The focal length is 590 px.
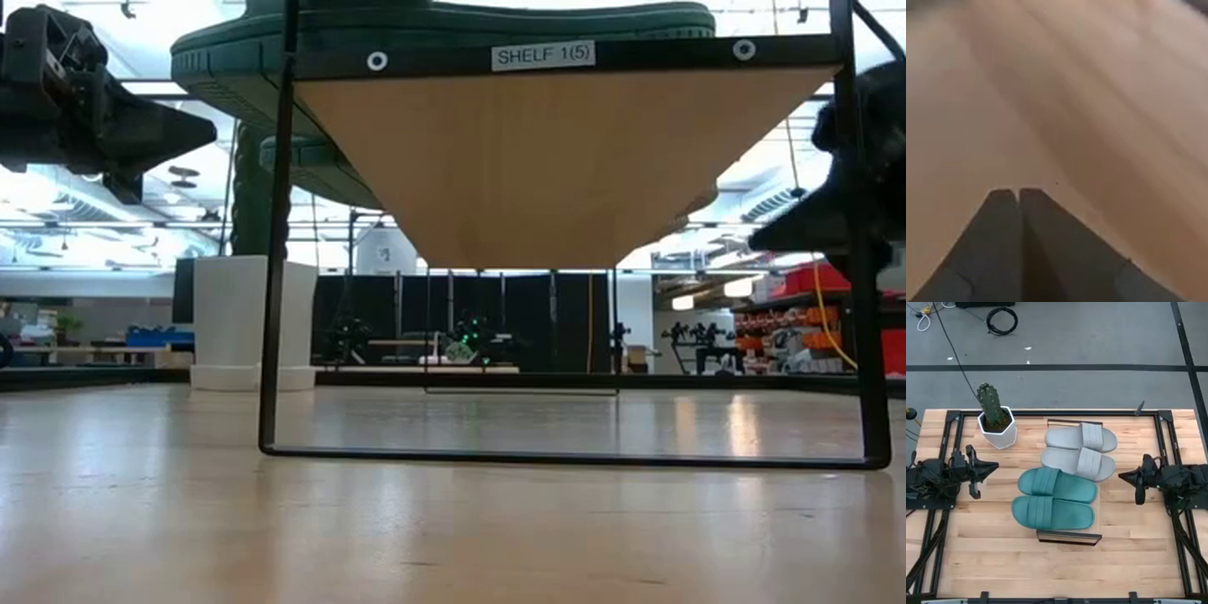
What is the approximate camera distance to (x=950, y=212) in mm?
280

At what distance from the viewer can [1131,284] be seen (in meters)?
0.073

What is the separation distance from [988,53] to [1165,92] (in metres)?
0.116

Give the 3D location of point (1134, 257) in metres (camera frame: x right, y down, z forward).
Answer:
(0.030, 0.042, 0.247)

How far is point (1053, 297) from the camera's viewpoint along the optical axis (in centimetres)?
7.8

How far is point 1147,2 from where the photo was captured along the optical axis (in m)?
0.373

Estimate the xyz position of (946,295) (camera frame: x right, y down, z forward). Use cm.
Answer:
(-1.3, 1.6, 6.7)

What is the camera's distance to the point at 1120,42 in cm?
34.9

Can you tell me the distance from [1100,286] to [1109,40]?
0.960 ft

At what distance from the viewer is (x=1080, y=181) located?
0.916 feet

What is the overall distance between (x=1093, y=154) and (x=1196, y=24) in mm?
113

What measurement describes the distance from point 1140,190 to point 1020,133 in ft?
0.238

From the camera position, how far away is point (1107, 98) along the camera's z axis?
12.49 inches

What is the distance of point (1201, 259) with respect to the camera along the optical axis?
24.1 centimetres

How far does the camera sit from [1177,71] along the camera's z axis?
0.321 metres

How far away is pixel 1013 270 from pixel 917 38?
34.2cm

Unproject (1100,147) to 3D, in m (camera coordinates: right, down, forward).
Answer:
(0.020, -0.002, 0.292)

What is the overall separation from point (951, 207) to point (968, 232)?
0.651 ft
